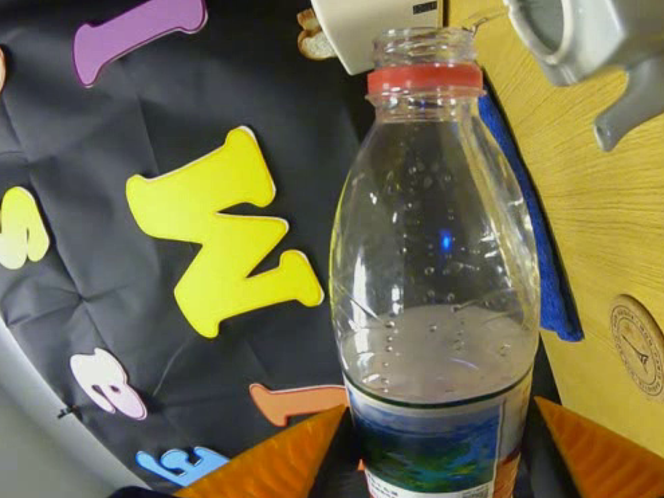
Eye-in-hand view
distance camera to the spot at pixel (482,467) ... 9.9 centimetres
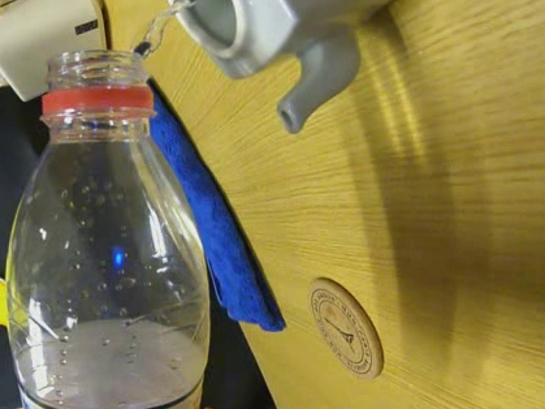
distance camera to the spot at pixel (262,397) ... 67.2 centimetres
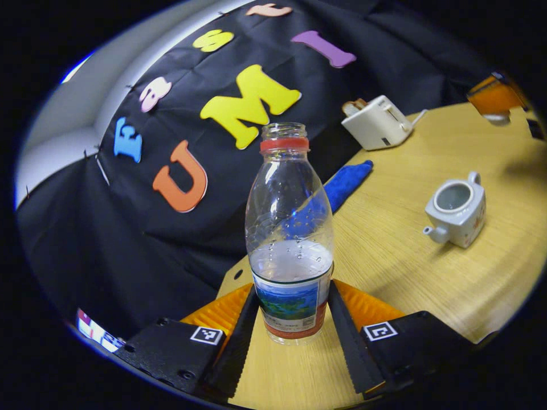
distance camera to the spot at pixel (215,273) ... 74.7 centimetres
